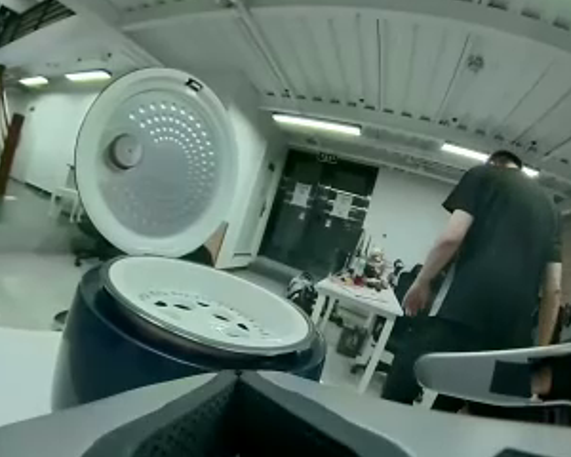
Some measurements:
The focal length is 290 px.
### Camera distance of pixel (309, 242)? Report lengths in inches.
191.0 inches.

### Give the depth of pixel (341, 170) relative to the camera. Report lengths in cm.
472.9 centimeters.

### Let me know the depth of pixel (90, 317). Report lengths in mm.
181 millimeters.

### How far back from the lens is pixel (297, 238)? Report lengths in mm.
4897 millimeters.

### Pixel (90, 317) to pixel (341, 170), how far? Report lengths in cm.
478.4 centimeters.

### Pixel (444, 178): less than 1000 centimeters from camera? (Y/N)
Y.

